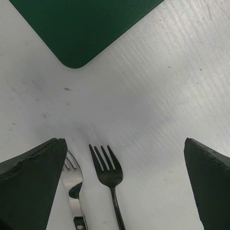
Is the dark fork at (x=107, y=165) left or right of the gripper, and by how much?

17 millimetres to the left

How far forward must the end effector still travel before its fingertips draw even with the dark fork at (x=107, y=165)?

21 millimetres

